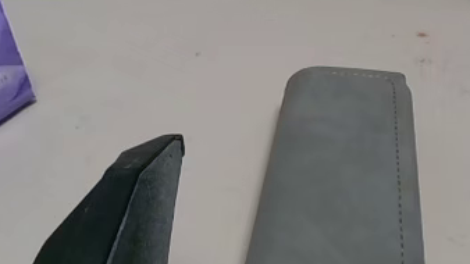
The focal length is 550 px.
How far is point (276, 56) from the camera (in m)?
0.311
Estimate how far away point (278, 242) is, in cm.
17.4
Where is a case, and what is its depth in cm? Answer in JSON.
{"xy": [334, 203], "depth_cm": 18.6}
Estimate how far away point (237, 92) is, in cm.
28.2
